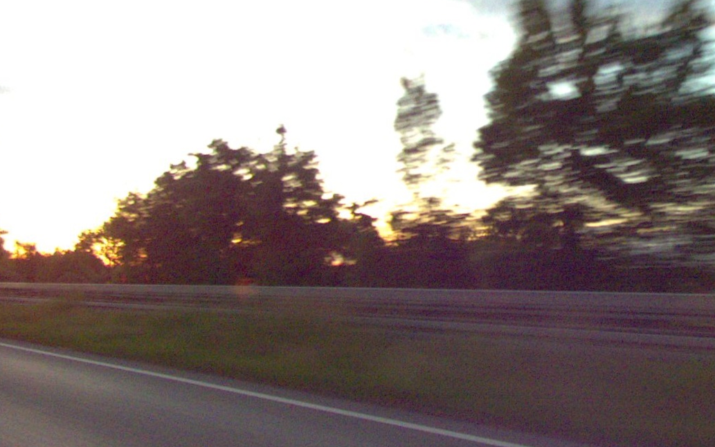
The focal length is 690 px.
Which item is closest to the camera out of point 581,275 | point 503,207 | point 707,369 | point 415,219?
point 707,369

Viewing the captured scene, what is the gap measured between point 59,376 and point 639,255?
55.0 ft

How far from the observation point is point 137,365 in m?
11.6

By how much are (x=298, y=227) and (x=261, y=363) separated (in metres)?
24.5

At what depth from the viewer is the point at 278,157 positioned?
3674 centimetres

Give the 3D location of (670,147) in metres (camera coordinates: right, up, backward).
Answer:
(9.04, 2.18, -19.06)

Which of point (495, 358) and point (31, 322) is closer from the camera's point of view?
point (495, 358)

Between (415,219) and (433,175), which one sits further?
(415,219)

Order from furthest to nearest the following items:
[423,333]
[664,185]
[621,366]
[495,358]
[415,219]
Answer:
1. [415,219]
2. [664,185]
3. [423,333]
4. [495,358]
5. [621,366]

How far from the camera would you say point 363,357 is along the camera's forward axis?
8.17 m

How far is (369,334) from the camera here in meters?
11.1

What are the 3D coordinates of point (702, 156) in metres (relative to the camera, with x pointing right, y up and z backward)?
(9.88, 1.91, -18.77)

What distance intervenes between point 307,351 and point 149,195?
1623 inches

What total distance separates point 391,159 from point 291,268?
30.6 ft

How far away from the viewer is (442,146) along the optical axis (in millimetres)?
26988

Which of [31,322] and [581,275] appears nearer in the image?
[31,322]

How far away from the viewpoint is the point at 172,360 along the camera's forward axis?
11.3 m

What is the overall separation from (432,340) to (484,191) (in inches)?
617

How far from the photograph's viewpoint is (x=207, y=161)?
4084 cm

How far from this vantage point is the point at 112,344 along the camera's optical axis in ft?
46.3

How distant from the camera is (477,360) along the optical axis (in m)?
8.54

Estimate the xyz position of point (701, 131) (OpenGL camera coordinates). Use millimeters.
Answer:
(9654, 2552, -18444)

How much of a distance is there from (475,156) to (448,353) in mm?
18229
